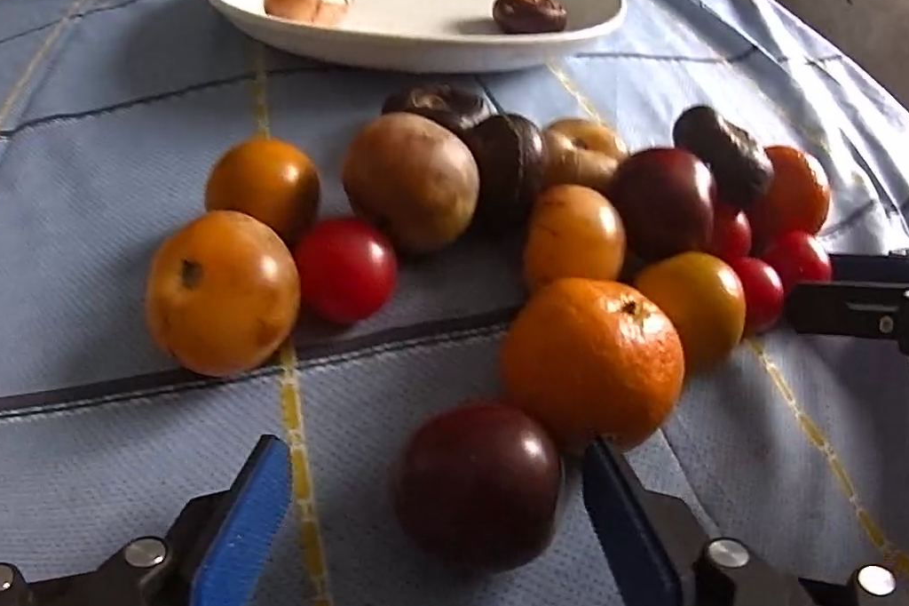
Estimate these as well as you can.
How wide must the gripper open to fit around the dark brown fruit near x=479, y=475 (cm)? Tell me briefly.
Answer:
3.3 centimetres or so.
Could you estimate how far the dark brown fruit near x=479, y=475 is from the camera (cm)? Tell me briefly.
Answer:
About 10.3 centimetres from the camera.
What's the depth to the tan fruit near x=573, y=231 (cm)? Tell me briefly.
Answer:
About 14.8 centimetres from the camera.
